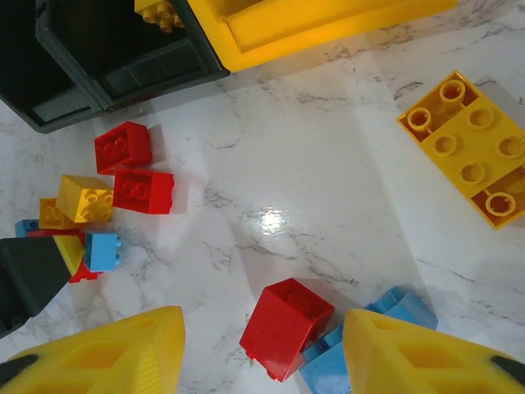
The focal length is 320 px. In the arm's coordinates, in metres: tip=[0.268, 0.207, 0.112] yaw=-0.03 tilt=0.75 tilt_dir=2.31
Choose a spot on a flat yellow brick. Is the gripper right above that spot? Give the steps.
Flat yellow brick: at (467, 148)
Spot straight below the gripper: (364, 278)
Gap right in the picture ≈ 0.051 m
Gap up in the picture ≈ 0.062 m
Picture right, in the arm's axes = (cos(yaw), sin(yaw)) = (cos(-0.03), sin(-0.03)) = (1.000, -0.030)
Picture up, in the arm's axes = (-sin(yaw), cos(yaw)) = (0.030, 1.000)
Move = gap right · picture right + gap up · picture up = 0.051 · (1.000, -0.030) + 0.062 · (0.030, 1.000) = (0.053, 0.060) m
Goal = tip + move = (0.268, 0.207) + (0.053, 0.060) = (0.321, 0.267) m
Length of the move = √(0.053² + 0.060²) = 0.080 m
Lined up (within 0.02 m)? 0.080 ≥ 0.02, so no
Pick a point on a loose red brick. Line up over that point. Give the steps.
Loose red brick: at (285, 328)
Spot straight below the gripper: (364, 278)
Gap right in the picture ≈ -0.031 m
Gap up in the picture ≈ -0.024 m
Picture right, in the arm's axes = (cos(yaw), sin(yaw)) = (cos(-0.03), sin(-0.03)) = (1.000, -0.030)
Picture up, in the arm's axes = (-sin(yaw), cos(yaw)) = (0.030, 1.000)
Move = gap right · picture right + gap up · picture up = -0.031 · (1.000, -0.030) + (-0.024) · (0.030, 1.000) = (-0.032, -0.023) m
Goal = tip + move = (0.268, 0.207) + (-0.032, -0.023) = (0.236, 0.184) m
Length of the move = √((-0.032)² + (-0.023)²) = 0.039 m
Lined up already (within 0.02 m)? 0.039 ≥ 0.02, so no
